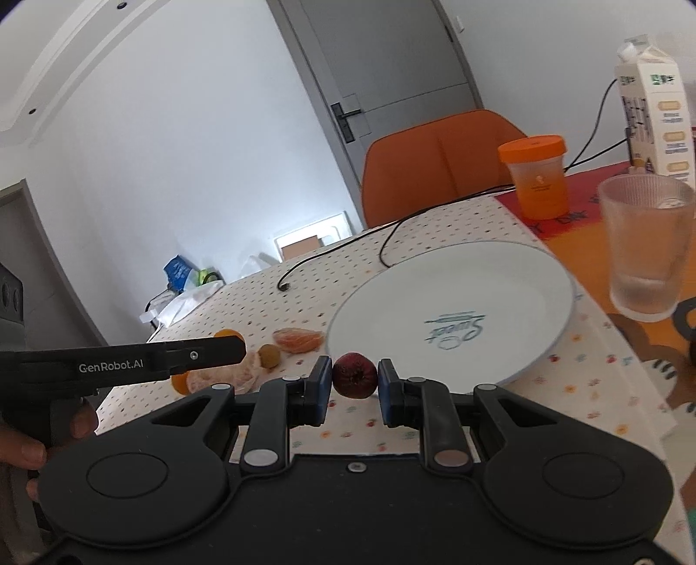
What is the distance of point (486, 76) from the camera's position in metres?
1.27

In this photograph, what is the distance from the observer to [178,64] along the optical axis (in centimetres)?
142.6

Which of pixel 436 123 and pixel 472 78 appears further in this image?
pixel 472 78

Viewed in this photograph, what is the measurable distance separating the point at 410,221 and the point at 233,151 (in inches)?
60.90

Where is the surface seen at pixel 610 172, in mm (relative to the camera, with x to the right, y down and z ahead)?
(481, -219, 449)

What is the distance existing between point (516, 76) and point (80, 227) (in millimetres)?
3092

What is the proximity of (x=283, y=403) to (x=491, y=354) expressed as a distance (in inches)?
7.46

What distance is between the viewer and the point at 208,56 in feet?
4.65

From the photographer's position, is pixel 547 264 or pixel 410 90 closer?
pixel 547 264

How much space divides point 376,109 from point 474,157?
1.05m

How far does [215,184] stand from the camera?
179.6cm

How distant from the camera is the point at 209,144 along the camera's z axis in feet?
5.51

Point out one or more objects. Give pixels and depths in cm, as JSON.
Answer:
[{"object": "dark red fruit", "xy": [354, 374], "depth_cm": 12.3}]

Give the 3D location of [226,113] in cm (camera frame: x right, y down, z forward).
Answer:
(-76.2, -101.8, 159.4)

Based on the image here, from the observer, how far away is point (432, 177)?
0.78m

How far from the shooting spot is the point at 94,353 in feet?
0.33

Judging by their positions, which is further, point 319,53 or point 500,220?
point 319,53

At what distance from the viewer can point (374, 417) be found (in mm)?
226
